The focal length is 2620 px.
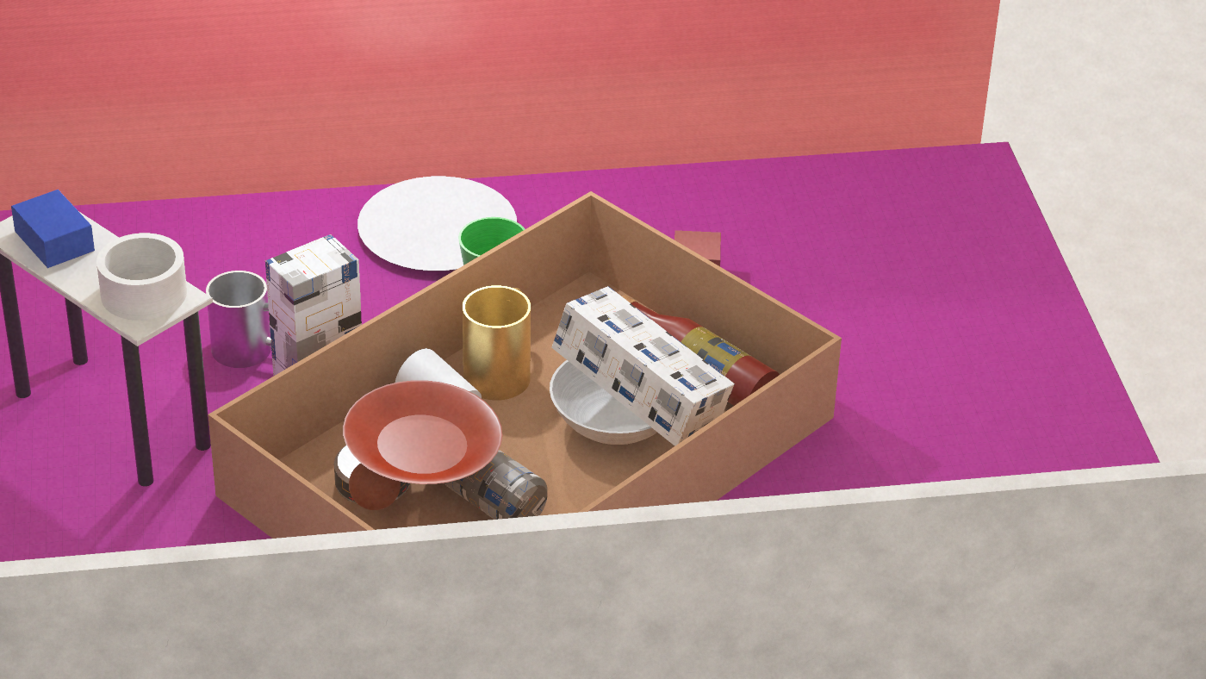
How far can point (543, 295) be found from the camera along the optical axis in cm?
322.8

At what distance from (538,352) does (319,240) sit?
12.13 inches

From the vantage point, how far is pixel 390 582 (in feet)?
7.922

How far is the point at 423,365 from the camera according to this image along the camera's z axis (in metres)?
3.024

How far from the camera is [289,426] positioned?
297.4cm

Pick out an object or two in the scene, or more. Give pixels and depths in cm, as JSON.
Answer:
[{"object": "mug", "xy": [239, 319], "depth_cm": 307.3}, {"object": "ball", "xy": [372, 489], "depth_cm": 285.3}]

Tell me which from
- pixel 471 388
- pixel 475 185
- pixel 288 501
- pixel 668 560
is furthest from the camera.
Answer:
pixel 475 185

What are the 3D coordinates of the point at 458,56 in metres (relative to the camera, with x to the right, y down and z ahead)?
(-0.191, -0.375, 3.477)

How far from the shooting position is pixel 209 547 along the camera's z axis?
7.790 ft

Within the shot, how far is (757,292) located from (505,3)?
62.1 centimetres

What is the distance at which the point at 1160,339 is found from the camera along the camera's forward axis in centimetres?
469.4

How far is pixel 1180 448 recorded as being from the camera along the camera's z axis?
4.462 metres

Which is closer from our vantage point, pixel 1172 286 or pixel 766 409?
pixel 766 409

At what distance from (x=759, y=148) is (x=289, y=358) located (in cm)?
88.6

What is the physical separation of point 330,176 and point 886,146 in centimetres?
77.8

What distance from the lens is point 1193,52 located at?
5.440 meters

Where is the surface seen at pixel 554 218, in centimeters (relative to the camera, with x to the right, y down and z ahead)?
(-5.9, -14.6, 316.8)

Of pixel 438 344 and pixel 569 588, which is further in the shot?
pixel 438 344
